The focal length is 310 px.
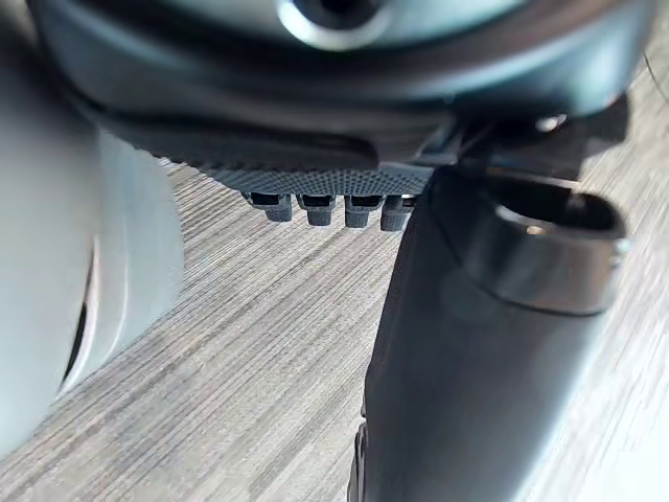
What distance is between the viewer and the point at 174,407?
21.30 inches

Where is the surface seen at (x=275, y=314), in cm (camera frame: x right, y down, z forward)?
(-14.5, 9.5, 62.5)

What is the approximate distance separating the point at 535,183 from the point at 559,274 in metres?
0.017

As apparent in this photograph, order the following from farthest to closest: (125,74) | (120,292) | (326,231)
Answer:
(326,231) → (120,292) → (125,74)

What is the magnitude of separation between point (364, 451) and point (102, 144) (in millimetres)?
134

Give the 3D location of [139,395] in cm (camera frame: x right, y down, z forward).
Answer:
(-34.6, 21.4, 51.8)

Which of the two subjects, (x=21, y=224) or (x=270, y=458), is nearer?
(x=21, y=224)

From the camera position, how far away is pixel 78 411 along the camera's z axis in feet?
1.578

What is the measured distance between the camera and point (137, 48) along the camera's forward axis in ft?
0.142

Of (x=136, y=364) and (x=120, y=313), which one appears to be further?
(x=136, y=364)

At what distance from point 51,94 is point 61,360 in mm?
97

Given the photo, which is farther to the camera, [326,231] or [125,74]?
[326,231]

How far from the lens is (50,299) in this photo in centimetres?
11.0

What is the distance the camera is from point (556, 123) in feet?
0.165

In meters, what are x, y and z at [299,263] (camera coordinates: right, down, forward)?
(-0.100, -0.008, 0.650)

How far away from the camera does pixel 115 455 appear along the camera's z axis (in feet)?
1.645

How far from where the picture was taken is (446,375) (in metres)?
0.054

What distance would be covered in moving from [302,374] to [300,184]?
2.043ft

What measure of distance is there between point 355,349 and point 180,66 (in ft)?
2.292

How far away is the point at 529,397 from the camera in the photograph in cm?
5.0

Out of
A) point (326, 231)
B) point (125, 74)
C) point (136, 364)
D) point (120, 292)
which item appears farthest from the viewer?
point (326, 231)

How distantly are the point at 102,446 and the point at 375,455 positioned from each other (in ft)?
2.063

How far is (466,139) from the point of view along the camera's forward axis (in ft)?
0.175
